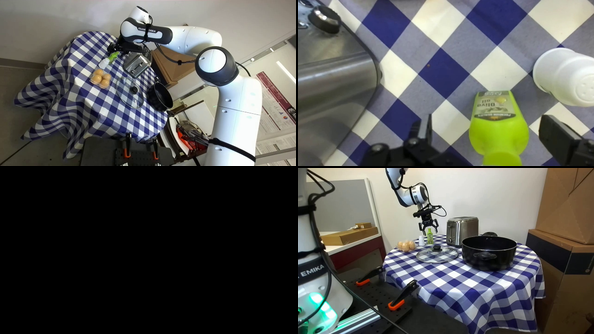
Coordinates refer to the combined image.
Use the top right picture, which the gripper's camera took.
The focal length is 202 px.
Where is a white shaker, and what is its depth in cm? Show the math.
Position in the image: (572, 77)
Edges: (563, 103), (581, 53)
Size in pixels = sqrt((581 - 563)^2 + (103 - 53)^2) = 53 px
Actual size: about 4.0 cm
Distance = focal length * actual size / size in pixels = 202 * 4.0 / 53 = 15.2 cm
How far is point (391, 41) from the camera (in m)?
0.232
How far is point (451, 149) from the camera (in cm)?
25.3
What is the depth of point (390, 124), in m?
0.261
